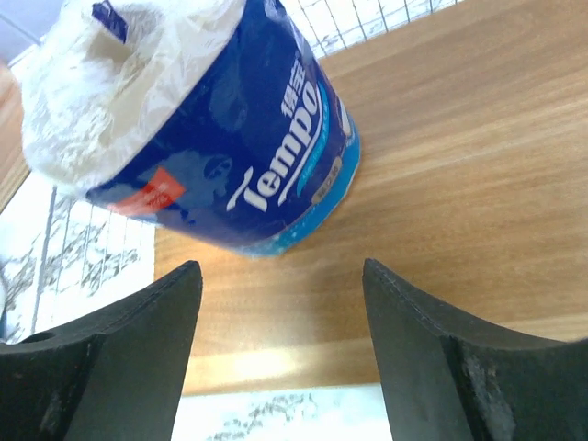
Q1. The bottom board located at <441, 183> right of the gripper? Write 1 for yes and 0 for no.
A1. 1

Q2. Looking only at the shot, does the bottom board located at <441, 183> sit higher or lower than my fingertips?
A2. higher

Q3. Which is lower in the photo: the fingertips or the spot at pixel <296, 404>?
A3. the spot at pixel <296, 404>

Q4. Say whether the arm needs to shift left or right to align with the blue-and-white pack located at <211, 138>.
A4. left

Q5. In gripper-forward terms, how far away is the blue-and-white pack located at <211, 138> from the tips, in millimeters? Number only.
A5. 9

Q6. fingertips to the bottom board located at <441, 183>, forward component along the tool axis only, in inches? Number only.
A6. 1.8

